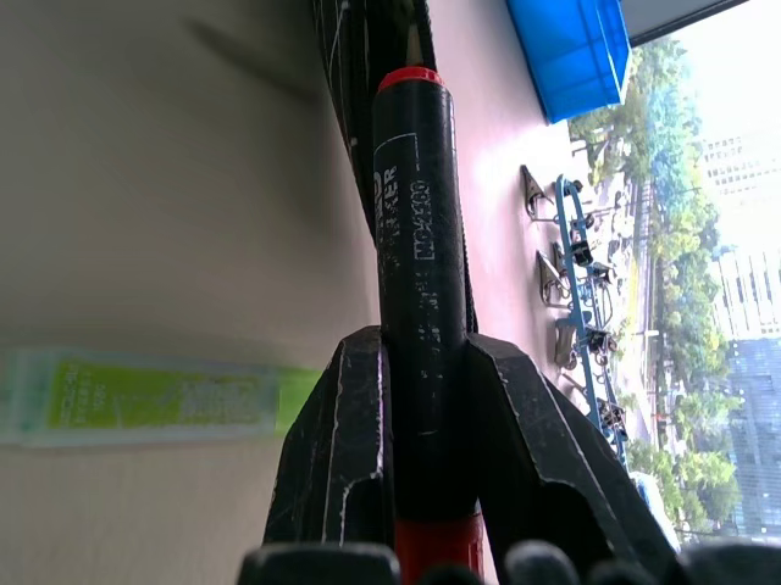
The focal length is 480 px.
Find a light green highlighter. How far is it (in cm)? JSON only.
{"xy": [64, 396], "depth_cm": 9.6}
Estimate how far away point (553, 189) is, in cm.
43.6
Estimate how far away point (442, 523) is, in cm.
7.9
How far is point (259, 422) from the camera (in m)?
0.132
